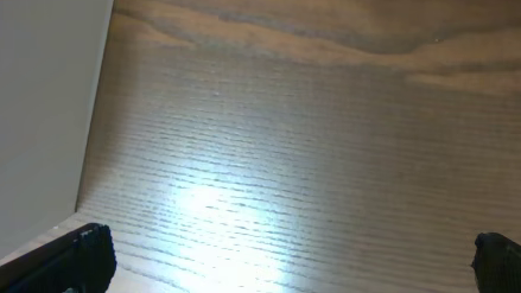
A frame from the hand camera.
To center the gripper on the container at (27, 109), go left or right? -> Left for the container at (27, 109).
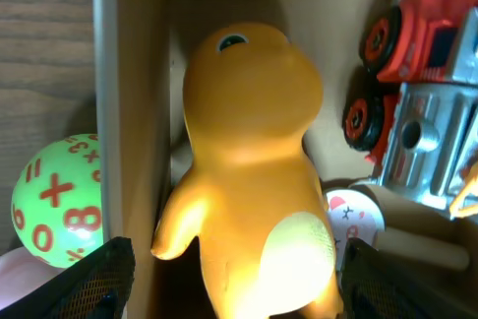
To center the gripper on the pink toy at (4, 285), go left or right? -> Left for the pink toy at (4, 285).
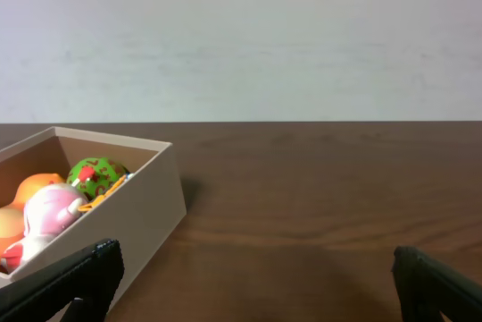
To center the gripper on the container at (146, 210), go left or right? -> Left for the container at (146, 210).
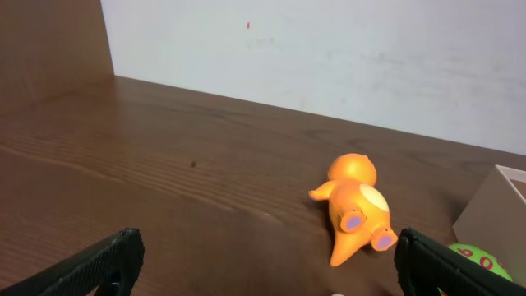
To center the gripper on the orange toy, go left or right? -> Right for the orange toy.
